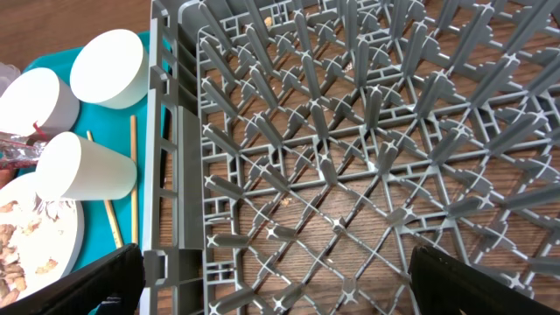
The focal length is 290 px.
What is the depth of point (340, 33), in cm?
36.7
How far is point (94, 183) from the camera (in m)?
0.315
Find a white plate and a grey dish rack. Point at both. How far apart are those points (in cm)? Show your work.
White plate: pixel (18, 192), depth: about 40.7 cm
Grey dish rack: pixel (374, 106), depth: about 25.9 cm
Offset across the image: about 47.3 cm
Depth offset = 40.7 - 25.9 = 14.8 cm
Straight-line distance = sqrt(offset across the image^2 + depth offset^2) = sqrt(47.3^2 + 14.8^2) = 49.6 cm
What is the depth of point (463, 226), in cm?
26.7
